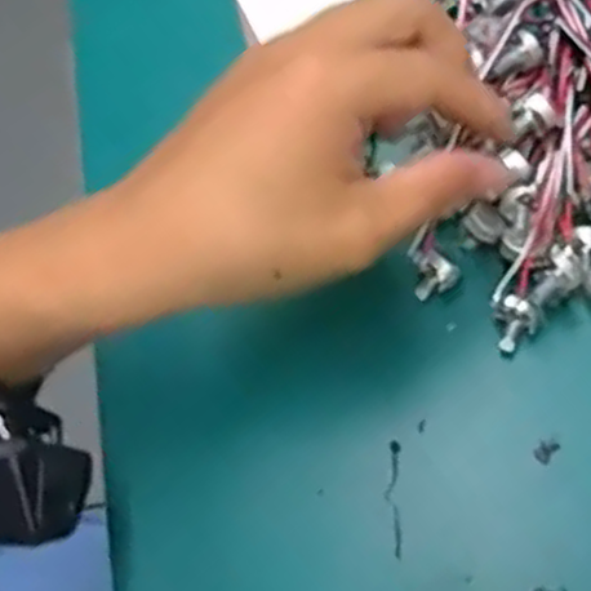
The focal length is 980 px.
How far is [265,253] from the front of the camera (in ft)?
0.93

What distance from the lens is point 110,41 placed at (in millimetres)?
485

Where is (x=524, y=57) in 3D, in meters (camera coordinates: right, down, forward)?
(0.090, -0.094, 0.371)

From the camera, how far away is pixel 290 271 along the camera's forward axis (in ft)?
0.94

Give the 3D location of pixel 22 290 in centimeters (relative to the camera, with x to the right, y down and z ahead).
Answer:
(-7.8, -0.2, 30.5)

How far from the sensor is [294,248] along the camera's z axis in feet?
0.93

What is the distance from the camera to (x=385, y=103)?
0.933ft

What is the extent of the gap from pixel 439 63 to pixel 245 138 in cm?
6.9

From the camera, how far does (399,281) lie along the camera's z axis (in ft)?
1.27

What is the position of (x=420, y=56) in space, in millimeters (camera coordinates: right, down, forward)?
(38, -75, 297)

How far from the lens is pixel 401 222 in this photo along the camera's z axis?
11.52 inches

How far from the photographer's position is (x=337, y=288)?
1.290ft

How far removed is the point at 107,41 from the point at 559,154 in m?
0.24

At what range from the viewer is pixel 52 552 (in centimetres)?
52.8
